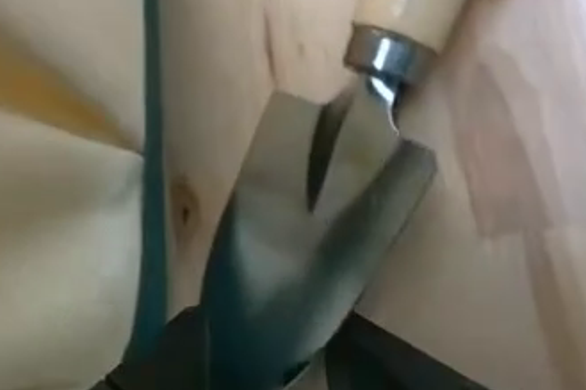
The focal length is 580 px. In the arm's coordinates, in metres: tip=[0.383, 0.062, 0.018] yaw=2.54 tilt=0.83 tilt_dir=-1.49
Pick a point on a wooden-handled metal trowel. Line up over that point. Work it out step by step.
Wooden-handled metal trowel: at (328, 239)
Where the gripper would land: (270, 332)
Error right in the image ≈ 0.015 m
Error up in the image ≈ 0.015 m
Image right, in the arm's axes = (cos(yaw), sin(yaw)) = (cos(2.54), sin(2.54)) = (-0.824, 0.566)
Image up, in the arm's axes = (-sin(yaw), cos(yaw)) = (-0.566, -0.824)
Move = error right × image right + error up × image up = 0.015 × (-0.824, 0.566) + 0.015 × (-0.566, -0.824) = (-0.021, -0.004) m
Target = tip + move = (0.383, 0.062) + (-0.021, -0.004) = (0.362, 0.058) m
Length of the move = √((-0.021)² + (-0.004)²) = 0.021 m
Lined up before the move (within 0.02 m)? 0.021 ≥ 0.02, so no
